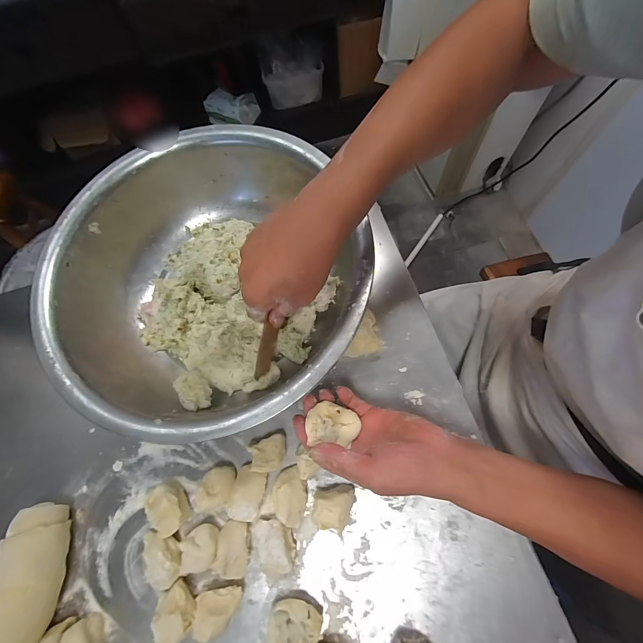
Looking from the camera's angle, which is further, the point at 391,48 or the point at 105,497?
the point at 391,48

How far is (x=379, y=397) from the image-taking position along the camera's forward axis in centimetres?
39.0

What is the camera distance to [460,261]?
131.4cm

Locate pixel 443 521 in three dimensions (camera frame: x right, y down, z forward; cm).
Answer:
(13.7, 22.4, 33.9)

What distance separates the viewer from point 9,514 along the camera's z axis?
36.7 cm

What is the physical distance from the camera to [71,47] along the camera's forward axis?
1.02m

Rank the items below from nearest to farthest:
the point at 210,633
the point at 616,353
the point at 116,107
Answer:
the point at 616,353
the point at 210,633
the point at 116,107

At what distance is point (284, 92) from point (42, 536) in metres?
1.62

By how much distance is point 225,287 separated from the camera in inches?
15.39

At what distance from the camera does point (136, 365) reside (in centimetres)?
39.1

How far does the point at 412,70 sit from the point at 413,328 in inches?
10.83

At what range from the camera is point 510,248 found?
1.29 metres

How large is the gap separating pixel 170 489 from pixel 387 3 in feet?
4.62

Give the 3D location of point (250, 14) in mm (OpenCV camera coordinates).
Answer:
(-221, -957, 944)

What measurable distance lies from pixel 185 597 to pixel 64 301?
35.1 centimetres

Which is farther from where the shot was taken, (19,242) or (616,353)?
(19,242)

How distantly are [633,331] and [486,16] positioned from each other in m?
0.27

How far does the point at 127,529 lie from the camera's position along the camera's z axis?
35.6 centimetres

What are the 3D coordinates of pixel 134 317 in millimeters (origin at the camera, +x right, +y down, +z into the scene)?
(-268, -5, 434)

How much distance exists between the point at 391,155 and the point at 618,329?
23.0 centimetres

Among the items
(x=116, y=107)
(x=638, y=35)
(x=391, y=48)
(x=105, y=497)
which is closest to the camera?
(x=638, y=35)

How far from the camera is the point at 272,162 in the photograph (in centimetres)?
41.5

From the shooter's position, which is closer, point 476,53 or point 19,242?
point 476,53
